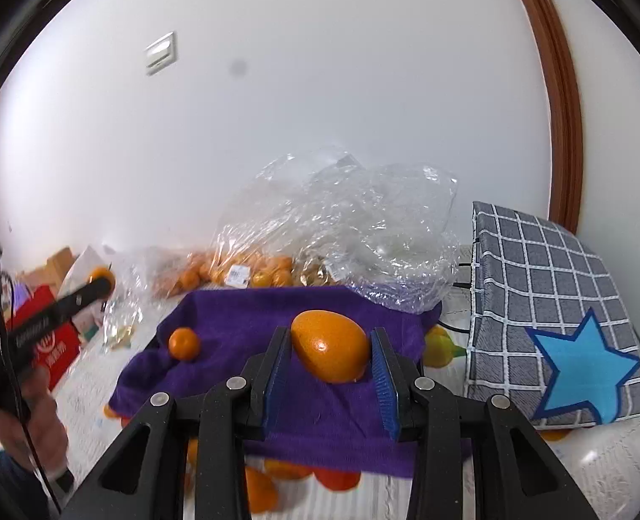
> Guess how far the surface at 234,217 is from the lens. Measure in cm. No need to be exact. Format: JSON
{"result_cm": 45}
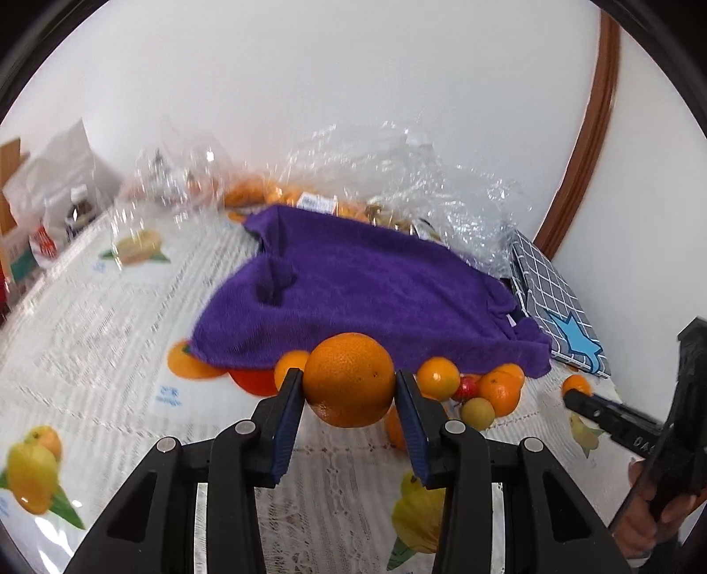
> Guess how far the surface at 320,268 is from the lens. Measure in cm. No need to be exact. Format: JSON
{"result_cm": 29}
